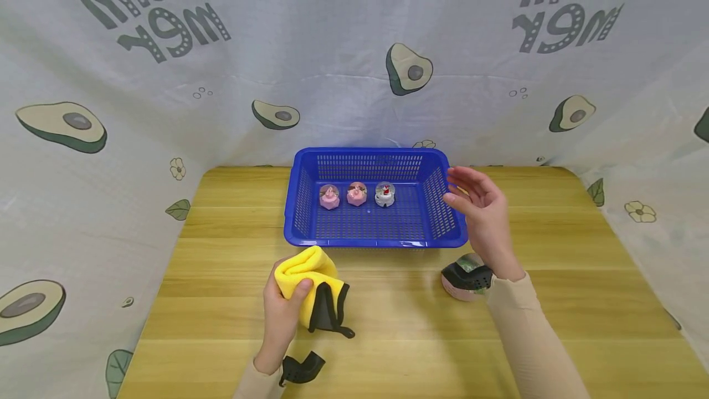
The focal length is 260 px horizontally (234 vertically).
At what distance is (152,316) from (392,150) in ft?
2.00

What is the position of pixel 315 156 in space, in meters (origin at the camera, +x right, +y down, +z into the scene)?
(-0.068, -0.113, 0.614)

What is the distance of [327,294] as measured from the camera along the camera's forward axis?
13.49 inches

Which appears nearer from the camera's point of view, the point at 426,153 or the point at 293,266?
the point at 293,266

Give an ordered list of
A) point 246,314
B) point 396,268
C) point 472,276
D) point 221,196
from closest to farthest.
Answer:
point 472,276 < point 246,314 < point 396,268 < point 221,196

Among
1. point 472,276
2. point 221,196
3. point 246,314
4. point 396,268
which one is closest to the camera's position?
point 472,276

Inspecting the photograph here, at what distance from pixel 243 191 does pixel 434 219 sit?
1.550 ft

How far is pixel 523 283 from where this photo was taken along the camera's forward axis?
32.3 cm

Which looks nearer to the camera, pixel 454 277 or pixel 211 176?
pixel 454 277

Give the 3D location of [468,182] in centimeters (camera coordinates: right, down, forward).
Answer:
(18.5, -2.8, 38.4)

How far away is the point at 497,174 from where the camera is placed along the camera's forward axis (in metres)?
0.69

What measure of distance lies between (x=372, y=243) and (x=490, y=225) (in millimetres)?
287

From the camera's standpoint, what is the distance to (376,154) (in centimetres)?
61.4

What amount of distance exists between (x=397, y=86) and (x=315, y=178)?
29.8 centimetres

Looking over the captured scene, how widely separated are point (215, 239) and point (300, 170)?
25.7 cm

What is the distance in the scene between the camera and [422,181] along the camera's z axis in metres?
0.64

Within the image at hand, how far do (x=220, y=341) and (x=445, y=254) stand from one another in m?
0.47

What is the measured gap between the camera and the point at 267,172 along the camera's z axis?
701 mm

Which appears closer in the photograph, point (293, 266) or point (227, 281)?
point (293, 266)

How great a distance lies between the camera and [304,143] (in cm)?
62.0

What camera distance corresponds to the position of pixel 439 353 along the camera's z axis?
463 mm

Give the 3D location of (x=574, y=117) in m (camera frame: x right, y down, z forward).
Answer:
(0.481, -0.188, 0.538)

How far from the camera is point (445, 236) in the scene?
52.5 cm
